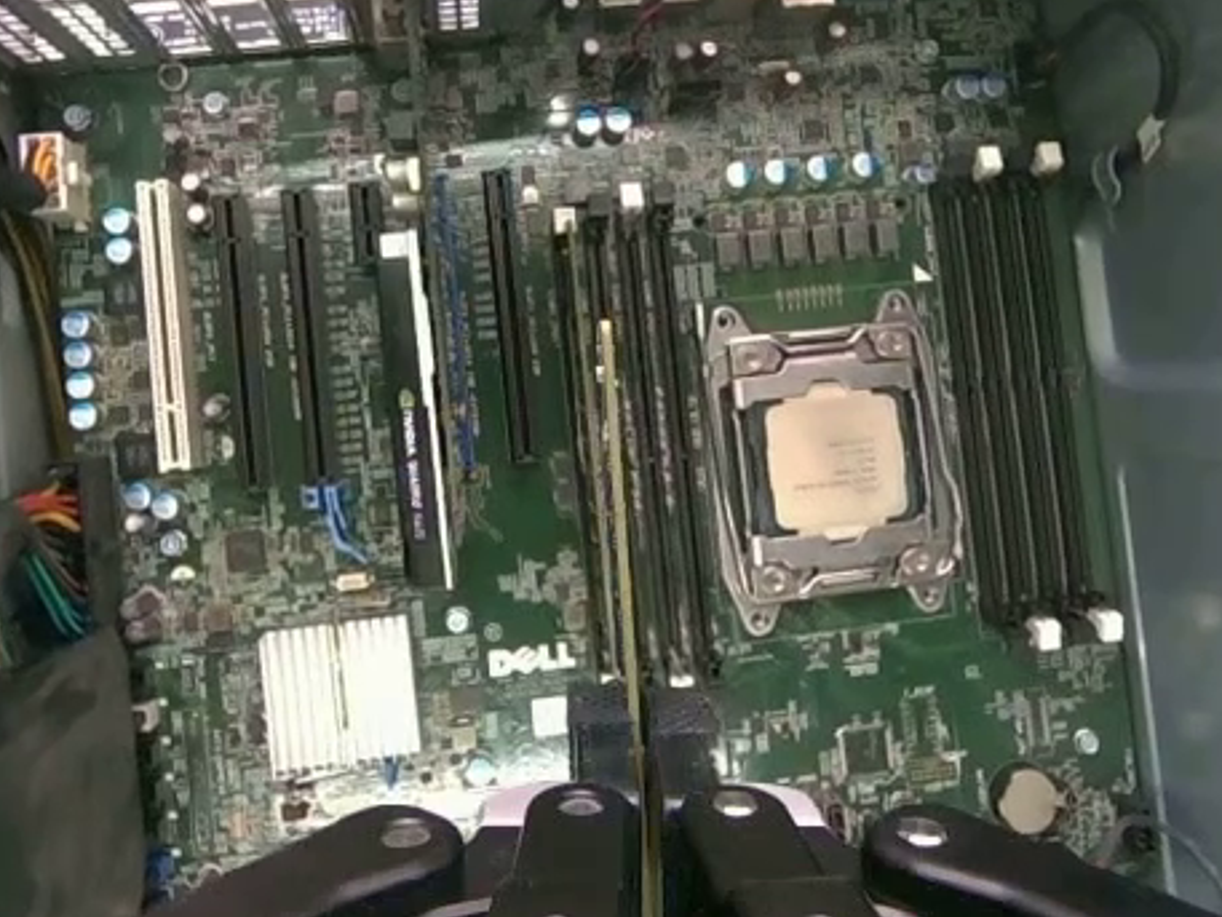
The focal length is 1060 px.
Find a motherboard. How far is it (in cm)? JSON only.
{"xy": [768, 413], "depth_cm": 32.9}
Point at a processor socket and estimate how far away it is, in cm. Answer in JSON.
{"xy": [838, 501], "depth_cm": 32.9}
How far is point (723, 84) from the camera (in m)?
0.34
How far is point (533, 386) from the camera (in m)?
0.33
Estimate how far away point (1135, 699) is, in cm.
33.9
